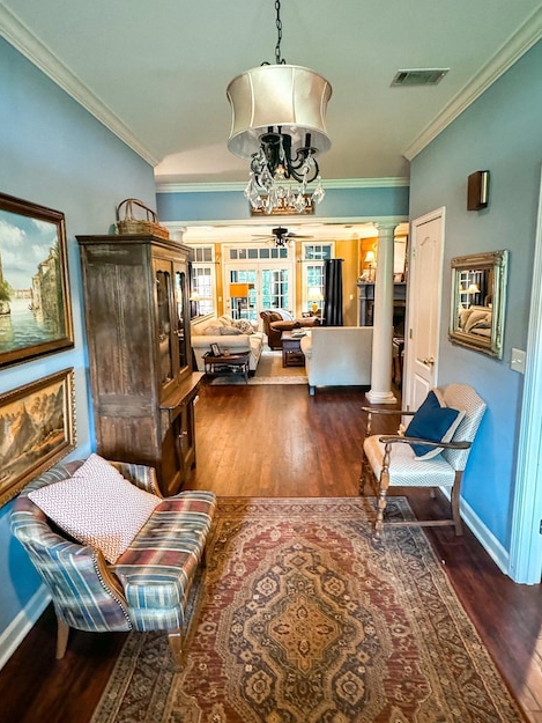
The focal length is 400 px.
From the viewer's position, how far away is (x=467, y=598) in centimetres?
214

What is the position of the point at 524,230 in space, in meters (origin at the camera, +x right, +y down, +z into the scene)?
(1.34, -0.70, 2.09)

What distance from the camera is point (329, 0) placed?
1683 millimetres

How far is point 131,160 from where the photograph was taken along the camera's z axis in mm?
3251

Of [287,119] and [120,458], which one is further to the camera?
[120,458]

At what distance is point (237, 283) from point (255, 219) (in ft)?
18.4

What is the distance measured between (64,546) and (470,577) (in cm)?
210

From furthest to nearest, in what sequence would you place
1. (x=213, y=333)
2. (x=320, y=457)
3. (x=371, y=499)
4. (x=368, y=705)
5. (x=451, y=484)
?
1. (x=213, y=333)
2. (x=320, y=457)
3. (x=371, y=499)
4. (x=451, y=484)
5. (x=368, y=705)

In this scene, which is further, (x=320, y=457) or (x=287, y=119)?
(x=320, y=457)

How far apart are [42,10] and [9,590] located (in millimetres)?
2604

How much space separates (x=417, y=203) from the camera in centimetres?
363

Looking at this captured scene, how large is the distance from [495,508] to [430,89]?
265cm

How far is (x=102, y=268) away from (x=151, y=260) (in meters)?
0.31

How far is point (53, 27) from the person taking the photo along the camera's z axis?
1.81m

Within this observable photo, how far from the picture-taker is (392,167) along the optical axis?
421cm

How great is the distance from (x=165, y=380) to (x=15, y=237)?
4.19ft

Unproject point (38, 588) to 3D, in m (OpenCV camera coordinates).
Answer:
(-1.19, 1.16, 2.10)

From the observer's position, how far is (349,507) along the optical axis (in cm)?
297

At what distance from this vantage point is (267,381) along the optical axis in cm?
669

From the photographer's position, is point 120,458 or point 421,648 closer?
point 421,648

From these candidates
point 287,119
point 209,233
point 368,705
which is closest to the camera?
point 287,119

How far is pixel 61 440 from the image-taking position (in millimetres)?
2225

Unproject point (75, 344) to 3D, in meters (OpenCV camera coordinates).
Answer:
(-1.17, -0.11, 2.39)
